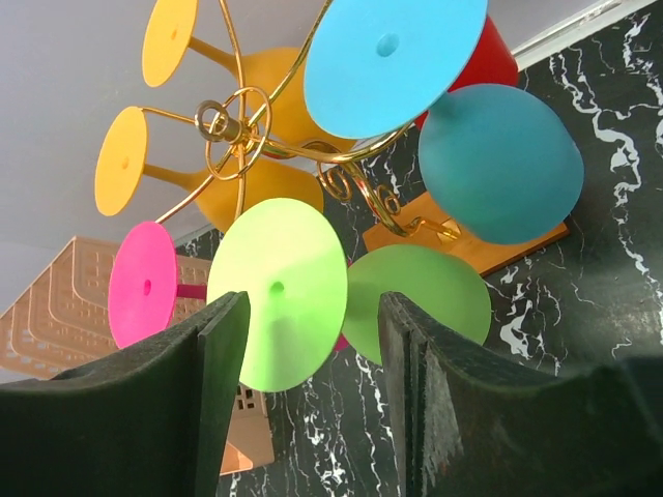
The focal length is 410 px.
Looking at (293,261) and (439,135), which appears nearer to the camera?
(293,261)

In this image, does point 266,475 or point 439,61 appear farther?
point 266,475

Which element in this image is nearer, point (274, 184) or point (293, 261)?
point (293, 261)

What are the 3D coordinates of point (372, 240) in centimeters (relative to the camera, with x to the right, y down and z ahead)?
(5.2, -1.5, 52.9)

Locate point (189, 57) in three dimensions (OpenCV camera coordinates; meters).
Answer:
(-0.161, -0.219, 0.454)

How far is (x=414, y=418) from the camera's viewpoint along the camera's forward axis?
4.11 inches

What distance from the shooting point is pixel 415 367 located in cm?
10.2

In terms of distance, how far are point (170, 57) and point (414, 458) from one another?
0.261 m

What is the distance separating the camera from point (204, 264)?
2.153 ft

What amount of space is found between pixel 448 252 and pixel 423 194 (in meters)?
0.082

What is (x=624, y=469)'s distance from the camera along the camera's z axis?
36 millimetres

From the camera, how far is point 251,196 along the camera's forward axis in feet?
1.045

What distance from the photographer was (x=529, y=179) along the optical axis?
20.2cm

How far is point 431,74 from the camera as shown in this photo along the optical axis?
0.427 feet

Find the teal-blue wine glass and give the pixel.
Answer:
(500, 161)

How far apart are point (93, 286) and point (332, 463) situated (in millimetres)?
384

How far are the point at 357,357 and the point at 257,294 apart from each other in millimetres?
396

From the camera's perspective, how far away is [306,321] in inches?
5.92
